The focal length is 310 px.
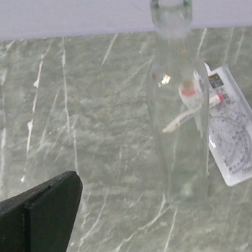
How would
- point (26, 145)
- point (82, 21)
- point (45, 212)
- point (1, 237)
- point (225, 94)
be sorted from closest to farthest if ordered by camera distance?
point (1, 237) → point (45, 212) → point (225, 94) → point (26, 145) → point (82, 21)

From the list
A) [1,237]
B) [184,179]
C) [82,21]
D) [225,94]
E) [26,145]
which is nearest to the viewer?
[1,237]

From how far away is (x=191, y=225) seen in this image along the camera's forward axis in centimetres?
39.2

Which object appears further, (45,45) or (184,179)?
(45,45)

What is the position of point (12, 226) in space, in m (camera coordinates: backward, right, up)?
(-0.097, -0.033, -0.030)

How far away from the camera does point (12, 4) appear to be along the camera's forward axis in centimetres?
52.0

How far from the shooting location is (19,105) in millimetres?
523

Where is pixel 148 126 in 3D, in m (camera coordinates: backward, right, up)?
(-0.463, 0.035, -0.001)

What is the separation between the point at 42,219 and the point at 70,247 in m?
0.327

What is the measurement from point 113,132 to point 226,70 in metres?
0.198

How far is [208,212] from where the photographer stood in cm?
39.4

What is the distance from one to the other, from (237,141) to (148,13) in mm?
249

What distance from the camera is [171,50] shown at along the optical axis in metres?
0.494

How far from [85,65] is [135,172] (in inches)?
7.91

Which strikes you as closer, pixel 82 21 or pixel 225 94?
pixel 225 94

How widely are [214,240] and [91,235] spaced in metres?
0.159

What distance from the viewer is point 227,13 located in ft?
1.604

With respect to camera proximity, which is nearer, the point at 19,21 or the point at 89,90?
the point at 89,90

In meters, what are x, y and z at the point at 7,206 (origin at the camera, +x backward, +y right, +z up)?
(-0.106, -0.037, -0.026)

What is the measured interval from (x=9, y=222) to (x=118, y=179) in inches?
13.66

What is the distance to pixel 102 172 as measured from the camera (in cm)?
44.8

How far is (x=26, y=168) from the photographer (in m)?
0.476

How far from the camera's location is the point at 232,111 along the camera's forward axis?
0.440 metres
